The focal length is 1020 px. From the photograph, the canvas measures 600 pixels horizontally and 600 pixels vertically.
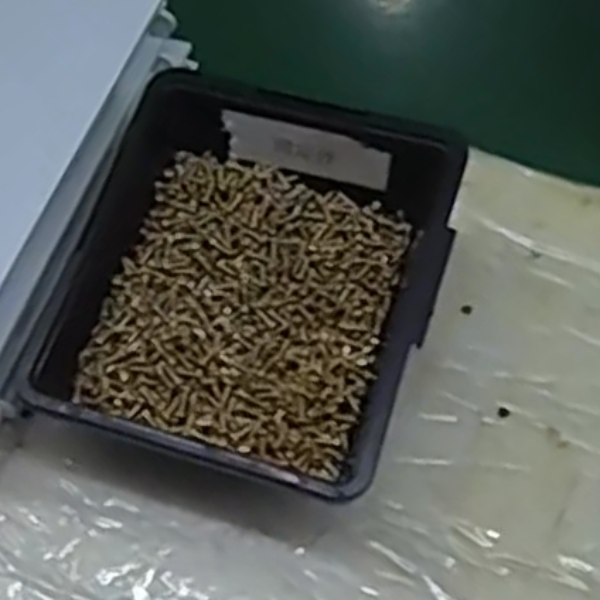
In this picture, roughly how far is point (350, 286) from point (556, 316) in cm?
8.7

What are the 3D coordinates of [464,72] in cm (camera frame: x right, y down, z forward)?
(20.4, -28.2, 127.3)

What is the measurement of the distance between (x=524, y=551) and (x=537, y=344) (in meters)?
0.083

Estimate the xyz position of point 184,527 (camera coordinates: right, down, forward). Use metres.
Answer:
(-0.040, 0.079, 0.355)

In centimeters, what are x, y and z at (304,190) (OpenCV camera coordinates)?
(0.2, -4.3, 39.5)

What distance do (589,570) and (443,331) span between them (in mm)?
102

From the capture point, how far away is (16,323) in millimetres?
364

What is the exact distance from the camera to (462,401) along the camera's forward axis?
1.247 feet

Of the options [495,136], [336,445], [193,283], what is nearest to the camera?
[336,445]

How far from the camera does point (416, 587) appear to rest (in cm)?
34.2

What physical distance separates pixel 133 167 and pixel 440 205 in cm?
11.3

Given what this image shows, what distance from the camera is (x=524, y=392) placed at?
15.07 inches

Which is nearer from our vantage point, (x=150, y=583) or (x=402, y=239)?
(x=150, y=583)

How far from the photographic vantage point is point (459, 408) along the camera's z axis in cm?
37.9

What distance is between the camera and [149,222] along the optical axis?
382 millimetres

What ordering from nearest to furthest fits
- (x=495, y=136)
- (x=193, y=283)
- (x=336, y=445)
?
1. (x=336, y=445)
2. (x=193, y=283)
3. (x=495, y=136)

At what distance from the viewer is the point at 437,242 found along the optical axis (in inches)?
13.73

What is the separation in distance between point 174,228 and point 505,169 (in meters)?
0.143

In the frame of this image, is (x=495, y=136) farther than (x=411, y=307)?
Yes

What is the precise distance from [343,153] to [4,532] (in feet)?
0.602

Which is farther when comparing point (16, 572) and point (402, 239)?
point (402, 239)

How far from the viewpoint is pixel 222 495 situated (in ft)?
1.186

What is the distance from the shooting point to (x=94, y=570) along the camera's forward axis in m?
0.344
